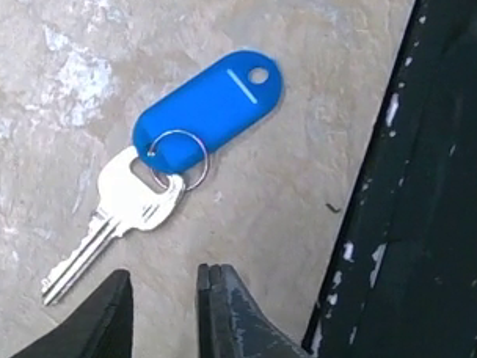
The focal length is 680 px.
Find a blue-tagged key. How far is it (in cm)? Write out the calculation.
Location: (215, 105)
Endpoints: (140, 157), (277, 66)
Size in pixels = √((277 - 140)² + (157 - 66)²) = 164 px
Physical size ≈ 4.9 cm
Depth = focal length · physical size / size in pixels = 680 · 4.9 / 164 = 20.3 cm
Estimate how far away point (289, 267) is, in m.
0.188
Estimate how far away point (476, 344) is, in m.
0.173
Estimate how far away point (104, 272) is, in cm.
19.4
